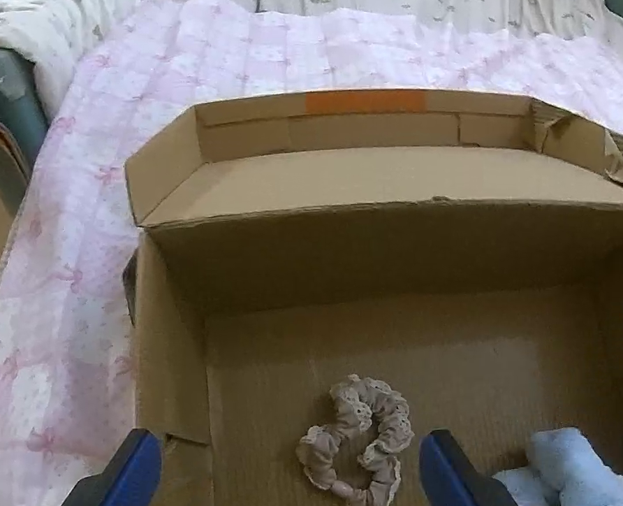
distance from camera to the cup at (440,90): No cup visible
point (443,103) depth: 33.3cm
lens-to-point (59,148) distance: 37.6cm
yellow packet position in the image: Not found
